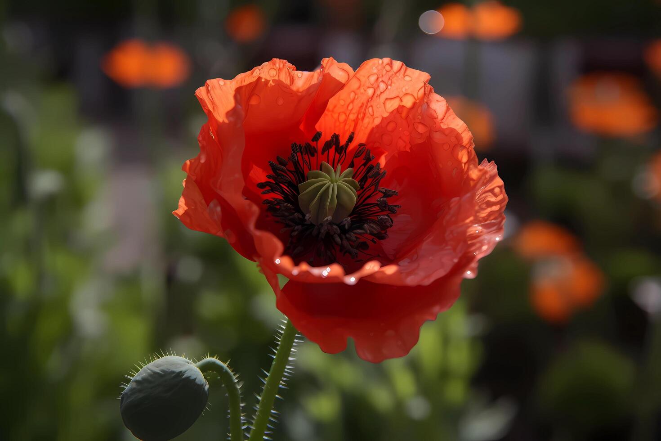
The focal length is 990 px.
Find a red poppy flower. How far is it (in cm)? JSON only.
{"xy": [346, 204], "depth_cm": 24.2}
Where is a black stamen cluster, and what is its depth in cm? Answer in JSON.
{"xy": [328, 231], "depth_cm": 24.5}
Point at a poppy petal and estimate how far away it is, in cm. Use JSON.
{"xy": [365, 313], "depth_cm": 22.1}
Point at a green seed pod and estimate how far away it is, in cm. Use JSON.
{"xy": [328, 194], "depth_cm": 24.0}
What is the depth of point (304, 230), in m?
0.248
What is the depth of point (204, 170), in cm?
21.1
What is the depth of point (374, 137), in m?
0.248
